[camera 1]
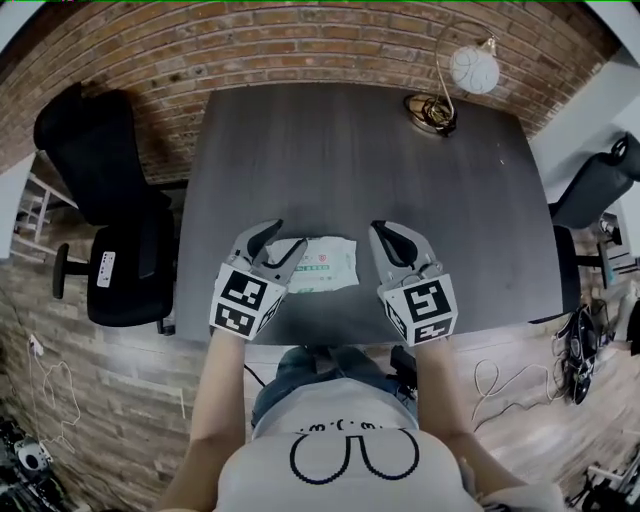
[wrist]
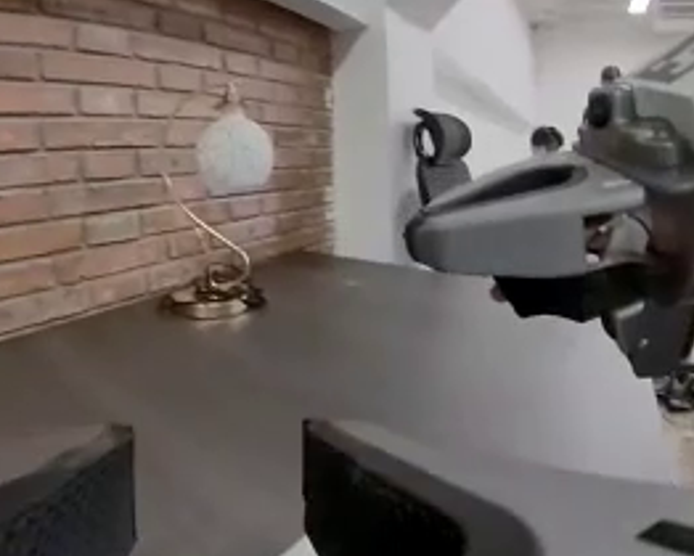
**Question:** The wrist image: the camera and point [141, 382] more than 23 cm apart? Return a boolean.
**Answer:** True

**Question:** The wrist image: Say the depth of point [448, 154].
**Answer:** Around 119.6 cm

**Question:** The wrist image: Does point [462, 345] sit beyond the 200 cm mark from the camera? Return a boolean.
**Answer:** False

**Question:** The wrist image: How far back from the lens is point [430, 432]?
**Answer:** Around 41.6 cm

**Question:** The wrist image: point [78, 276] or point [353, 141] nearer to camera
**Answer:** Point [78, 276]

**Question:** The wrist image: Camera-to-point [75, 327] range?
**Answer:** Around 56.4 cm

